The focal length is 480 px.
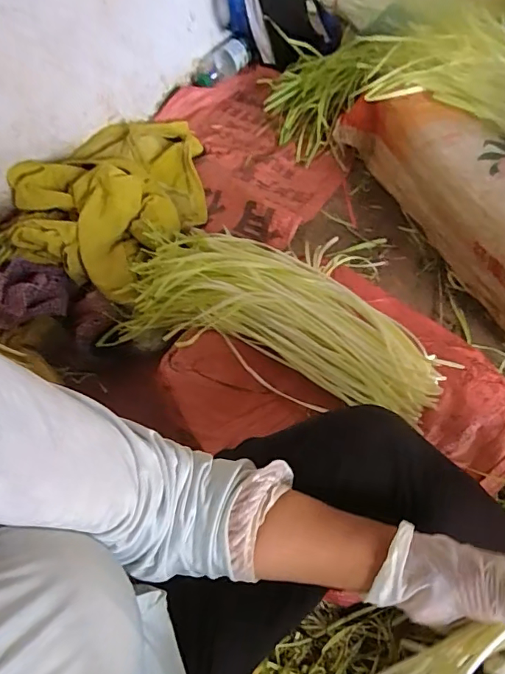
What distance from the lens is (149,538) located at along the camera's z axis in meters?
0.331

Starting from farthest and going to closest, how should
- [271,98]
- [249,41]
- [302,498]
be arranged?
[249,41] → [271,98] → [302,498]

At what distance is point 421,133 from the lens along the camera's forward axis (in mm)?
892

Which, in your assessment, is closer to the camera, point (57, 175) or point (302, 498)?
point (302, 498)

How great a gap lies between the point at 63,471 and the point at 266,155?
3.438 ft

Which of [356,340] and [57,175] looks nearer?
[356,340]

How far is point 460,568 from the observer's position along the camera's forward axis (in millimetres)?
284

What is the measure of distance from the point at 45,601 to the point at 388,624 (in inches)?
18.91

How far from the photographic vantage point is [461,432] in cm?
58.2

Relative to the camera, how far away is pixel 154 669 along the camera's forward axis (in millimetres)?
303

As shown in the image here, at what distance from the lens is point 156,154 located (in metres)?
1.212

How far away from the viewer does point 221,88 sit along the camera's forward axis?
1.338 metres

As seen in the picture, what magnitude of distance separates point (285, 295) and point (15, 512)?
49.8 cm

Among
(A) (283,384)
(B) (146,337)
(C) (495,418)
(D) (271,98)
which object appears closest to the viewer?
(C) (495,418)

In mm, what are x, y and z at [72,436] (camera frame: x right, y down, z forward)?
(-98, 60, 280)

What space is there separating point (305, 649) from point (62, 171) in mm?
989

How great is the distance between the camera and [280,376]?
0.696m

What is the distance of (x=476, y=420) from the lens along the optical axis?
58.2 centimetres

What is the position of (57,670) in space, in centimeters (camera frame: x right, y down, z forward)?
(-9.1, 15.6, 21.0)

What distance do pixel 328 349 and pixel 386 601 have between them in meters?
0.380

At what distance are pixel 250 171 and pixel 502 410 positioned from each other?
791 millimetres

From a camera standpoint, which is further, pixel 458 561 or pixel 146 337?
pixel 146 337

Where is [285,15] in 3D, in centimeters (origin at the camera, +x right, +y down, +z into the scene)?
(11.1, -79.9, 147.5)
